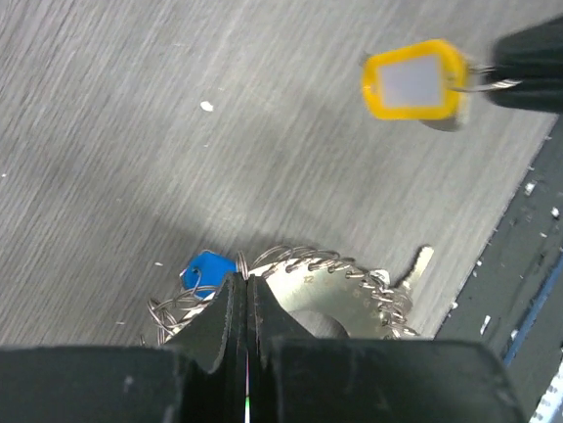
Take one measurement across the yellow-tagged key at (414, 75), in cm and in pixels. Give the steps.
Physical size ≈ 2.2 cm
Edges: (414, 44), (414, 119)
Size in the image = 119 - 44 = 75 px
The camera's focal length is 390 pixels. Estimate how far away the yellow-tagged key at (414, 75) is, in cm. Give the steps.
Depth = focal length * physical size / size in the image = 390 * 2.2 / 75 = 11.4 cm
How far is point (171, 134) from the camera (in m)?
0.183
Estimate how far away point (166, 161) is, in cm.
18.4
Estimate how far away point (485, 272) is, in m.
0.244
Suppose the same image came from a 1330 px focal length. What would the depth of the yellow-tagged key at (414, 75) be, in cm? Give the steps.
Depth = focal length * physical size / size in the image = 1330 * 2.2 / 75 = 39.0 cm
